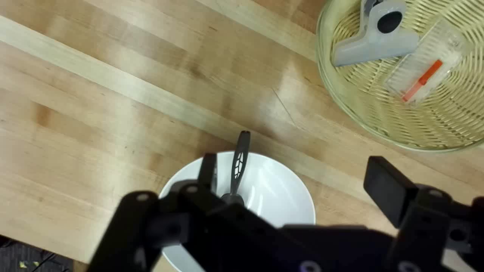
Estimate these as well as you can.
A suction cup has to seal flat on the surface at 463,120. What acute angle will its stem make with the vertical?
Approx. 64°
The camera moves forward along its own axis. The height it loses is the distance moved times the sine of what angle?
Approx. 71°
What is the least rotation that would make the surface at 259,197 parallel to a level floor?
Approx. 21°
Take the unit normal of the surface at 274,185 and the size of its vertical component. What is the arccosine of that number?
Approx. 48°
